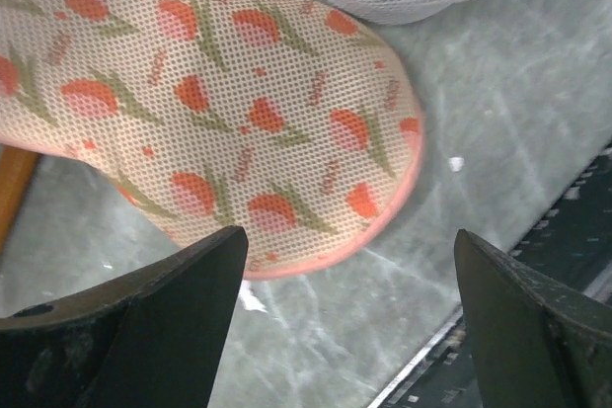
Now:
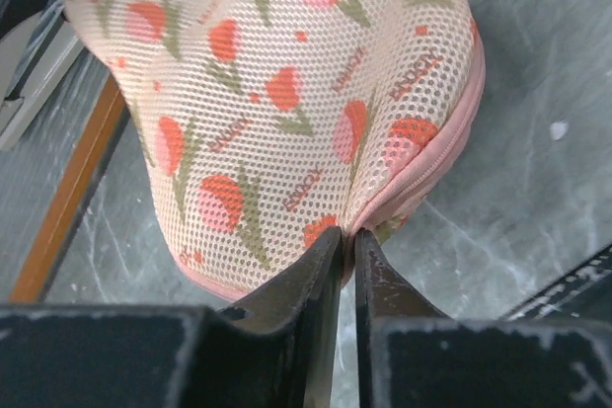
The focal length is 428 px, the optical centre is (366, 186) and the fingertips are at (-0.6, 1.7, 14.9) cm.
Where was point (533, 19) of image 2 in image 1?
[422, 72]
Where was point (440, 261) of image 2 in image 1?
[377, 292]
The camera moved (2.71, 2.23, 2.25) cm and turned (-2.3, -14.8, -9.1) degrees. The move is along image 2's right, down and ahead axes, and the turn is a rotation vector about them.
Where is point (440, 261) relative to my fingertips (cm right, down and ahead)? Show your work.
In image 1: (377, 292)
Lens distortion: small
Corrected for the turn = (377, 292) rotated by (2.3, 14.8, 9.1) degrees = (473, 287)
Disparity in x = 473 - 440 = 33 px
Pixels from centre = 473 - 366 = 107 px
Depth = (focal length · move right - pixels from centre · move ahead) / disparity = (428 · 2.71 - 107 · 2.25) / 33 = (1159.88 - 240.75) / 33 = 919.13 / 33 = 27.9 cm
Right of the camera = (x - centre x) · depth / focal length = (440 - 366) · 27.9 / 428 = 4.8 cm
Down from the camera = (y - centre y) · depth / focal length = (261 - 186) · 27.9 / 428 = 4.9 cm
Offset = (right, down, depth) - fingertips = (4.8, 4.9, 27.9) - (-0.6, 1.7, 14.9) = (5.4, 3.2, 13.0) cm
Would the fingertips close on that exact spot? no
